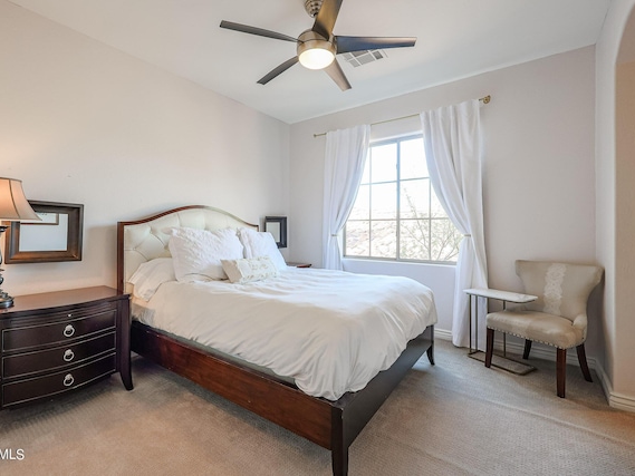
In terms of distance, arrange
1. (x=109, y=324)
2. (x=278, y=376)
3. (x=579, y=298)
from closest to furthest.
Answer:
(x=278, y=376) → (x=109, y=324) → (x=579, y=298)

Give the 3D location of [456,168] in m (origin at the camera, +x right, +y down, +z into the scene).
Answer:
(1.48, -0.74, 3.33)

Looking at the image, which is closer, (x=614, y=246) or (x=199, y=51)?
(x=614, y=246)

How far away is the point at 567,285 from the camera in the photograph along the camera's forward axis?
8.87ft

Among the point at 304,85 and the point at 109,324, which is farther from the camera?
the point at 304,85

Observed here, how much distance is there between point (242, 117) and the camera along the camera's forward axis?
3.97 m

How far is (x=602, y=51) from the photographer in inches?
103

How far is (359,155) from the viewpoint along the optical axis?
3988 mm

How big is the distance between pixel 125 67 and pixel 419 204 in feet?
11.2

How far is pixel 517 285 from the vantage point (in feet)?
10.4

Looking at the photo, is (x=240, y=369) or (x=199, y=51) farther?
(x=199, y=51)

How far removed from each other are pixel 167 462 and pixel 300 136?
13.5ft

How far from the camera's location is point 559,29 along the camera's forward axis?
261cm

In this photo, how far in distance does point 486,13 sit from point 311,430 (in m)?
3.12

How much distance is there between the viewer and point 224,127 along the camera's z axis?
3.73 meters

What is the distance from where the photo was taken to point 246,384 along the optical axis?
1788 millimetres

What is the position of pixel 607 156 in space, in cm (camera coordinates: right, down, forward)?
(220, -62, 244)

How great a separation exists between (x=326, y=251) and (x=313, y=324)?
104 inches

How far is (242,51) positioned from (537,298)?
3.45m

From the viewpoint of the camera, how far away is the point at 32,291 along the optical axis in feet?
7.27

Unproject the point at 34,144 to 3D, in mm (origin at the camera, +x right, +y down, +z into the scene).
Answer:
(-2192, -723, 2217)

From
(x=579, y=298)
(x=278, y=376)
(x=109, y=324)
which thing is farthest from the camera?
(x=579, y=298)

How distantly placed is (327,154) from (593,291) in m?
3.14
